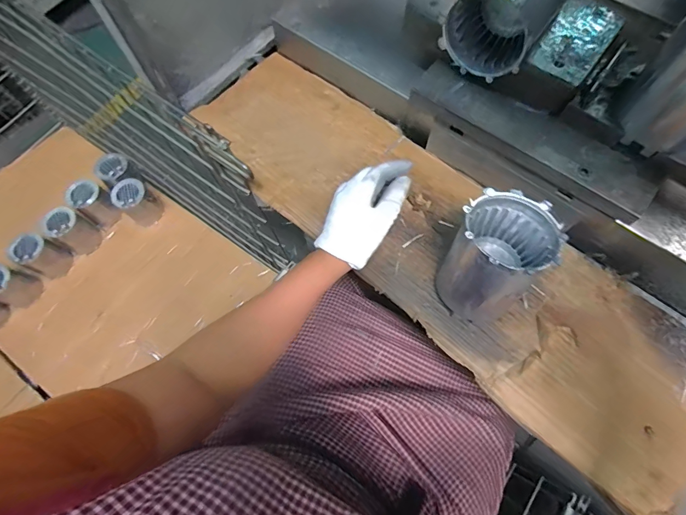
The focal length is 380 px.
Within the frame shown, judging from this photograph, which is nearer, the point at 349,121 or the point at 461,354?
the point at 461,354

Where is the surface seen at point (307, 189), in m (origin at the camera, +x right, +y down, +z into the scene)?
(-0.049, -0.093, 0.523)

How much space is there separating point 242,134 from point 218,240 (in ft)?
1.824

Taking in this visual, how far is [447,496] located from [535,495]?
1.187 ft

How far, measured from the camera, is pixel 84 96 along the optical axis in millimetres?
1176

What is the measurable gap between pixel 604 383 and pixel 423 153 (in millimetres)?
352

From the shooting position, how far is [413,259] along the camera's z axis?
1.574 ft

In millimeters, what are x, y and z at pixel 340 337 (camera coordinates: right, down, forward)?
(-4, 130, 624)

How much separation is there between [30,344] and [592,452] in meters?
1.254

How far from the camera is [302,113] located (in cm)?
56.2

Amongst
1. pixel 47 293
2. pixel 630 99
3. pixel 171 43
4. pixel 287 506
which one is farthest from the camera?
pixel 47 293

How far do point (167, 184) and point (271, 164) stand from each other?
0.687 meters

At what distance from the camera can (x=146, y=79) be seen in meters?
0.502

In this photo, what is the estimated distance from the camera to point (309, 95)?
56.9 cm

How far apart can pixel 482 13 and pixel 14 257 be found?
3.719 feet

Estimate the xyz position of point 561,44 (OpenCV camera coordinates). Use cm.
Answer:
(23.6, -23.0, 41.3)

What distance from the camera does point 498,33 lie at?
17.26 inches

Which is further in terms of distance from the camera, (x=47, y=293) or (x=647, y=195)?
(x=47, y=293)

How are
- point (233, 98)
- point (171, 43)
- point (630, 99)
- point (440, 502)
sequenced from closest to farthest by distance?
1. point (630, 99)
2. point (440, 502)
3. point (171, 43)
4. point (233, 98)

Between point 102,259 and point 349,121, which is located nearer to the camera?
point 349,121

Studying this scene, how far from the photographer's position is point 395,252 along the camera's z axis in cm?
48.2

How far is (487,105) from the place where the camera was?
1.454 ft

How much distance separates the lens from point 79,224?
1.027m
